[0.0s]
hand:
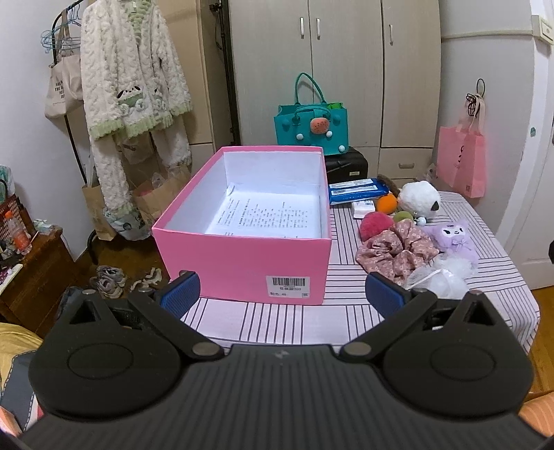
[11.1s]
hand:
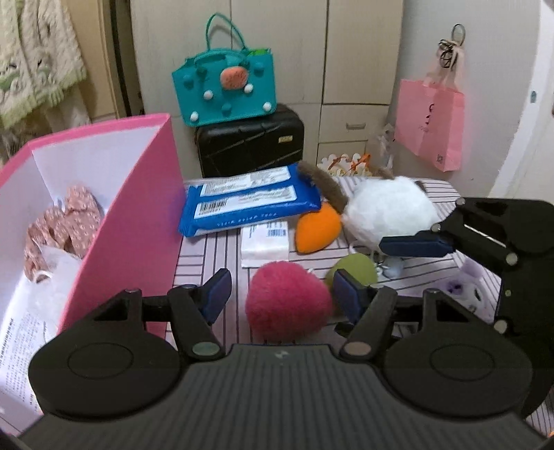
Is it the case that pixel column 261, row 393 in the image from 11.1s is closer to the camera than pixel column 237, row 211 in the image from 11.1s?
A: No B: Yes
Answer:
B
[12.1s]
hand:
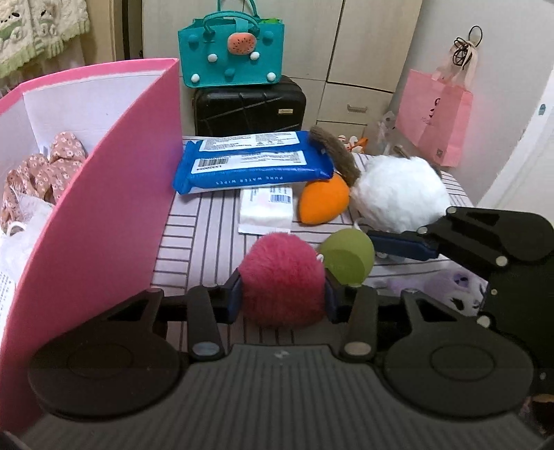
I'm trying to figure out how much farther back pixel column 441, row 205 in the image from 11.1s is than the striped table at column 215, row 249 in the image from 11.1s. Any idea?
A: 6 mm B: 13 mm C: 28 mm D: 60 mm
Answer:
D
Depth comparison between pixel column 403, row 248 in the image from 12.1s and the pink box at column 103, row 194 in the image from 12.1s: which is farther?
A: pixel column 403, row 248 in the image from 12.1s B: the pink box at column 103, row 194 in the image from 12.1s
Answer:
A
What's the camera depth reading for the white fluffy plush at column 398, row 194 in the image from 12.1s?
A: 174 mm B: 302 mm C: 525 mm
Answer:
A
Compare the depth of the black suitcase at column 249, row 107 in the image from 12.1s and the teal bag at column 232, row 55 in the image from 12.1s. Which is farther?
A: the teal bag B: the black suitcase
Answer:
B
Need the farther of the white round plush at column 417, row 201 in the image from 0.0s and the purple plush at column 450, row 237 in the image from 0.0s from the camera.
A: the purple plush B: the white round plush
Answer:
B
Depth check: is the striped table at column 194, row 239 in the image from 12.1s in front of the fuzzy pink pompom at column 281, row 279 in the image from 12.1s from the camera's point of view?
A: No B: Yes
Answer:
A
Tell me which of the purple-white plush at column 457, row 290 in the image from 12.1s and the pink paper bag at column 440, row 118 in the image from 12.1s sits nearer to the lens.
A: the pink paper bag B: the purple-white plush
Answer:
B
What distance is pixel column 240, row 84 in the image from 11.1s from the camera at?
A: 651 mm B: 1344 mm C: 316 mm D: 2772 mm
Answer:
A
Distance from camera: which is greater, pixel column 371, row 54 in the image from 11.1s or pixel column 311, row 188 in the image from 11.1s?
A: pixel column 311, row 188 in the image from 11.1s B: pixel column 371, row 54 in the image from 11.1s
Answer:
B
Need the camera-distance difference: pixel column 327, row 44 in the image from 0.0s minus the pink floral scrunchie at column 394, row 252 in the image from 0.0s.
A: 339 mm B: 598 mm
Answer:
B
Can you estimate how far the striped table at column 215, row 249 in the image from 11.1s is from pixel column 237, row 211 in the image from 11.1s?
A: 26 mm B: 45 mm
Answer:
B
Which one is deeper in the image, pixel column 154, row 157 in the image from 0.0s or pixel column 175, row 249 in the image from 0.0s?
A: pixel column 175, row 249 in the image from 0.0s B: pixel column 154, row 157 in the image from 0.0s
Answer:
B
